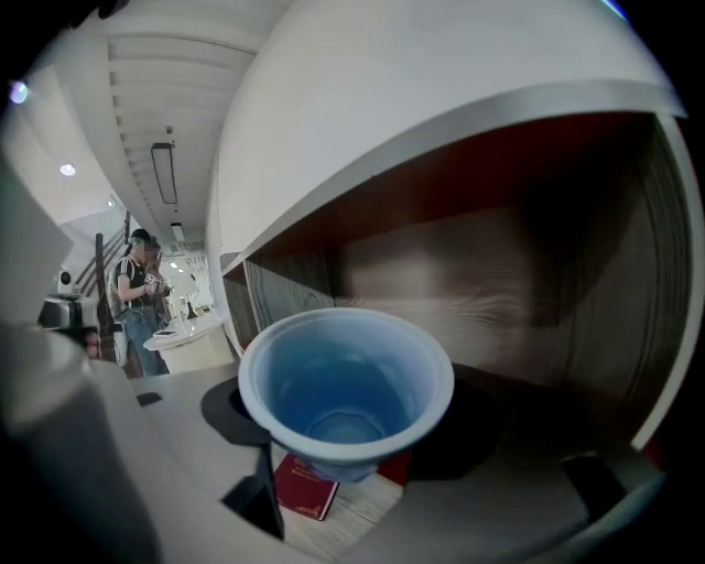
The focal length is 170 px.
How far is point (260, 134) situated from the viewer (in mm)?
405

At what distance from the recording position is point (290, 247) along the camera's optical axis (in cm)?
18.3

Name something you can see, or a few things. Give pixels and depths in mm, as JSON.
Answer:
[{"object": "cup", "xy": [346, 379], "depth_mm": 103}]

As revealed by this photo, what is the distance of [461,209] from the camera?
0.437 ft

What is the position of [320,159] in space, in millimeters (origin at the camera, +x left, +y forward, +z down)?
(54, 245, -203)

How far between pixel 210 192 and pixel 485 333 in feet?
8.548

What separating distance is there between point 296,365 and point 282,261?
172 millimetres

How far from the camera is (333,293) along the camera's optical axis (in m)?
0.297

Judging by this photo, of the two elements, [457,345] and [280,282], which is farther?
[280,282]

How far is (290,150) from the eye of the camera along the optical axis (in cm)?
30.0

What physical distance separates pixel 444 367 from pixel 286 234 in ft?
0.441

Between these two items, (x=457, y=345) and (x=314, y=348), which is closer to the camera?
(x=314, y=348)

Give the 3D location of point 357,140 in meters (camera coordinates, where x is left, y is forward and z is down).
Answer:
(-0.008, 0.191, -0.191)

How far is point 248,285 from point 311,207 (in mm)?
166

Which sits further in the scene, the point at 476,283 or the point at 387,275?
the point at 387,275

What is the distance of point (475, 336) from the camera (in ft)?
0.487

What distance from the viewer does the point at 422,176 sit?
0.205 ft

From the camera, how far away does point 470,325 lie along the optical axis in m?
0.151
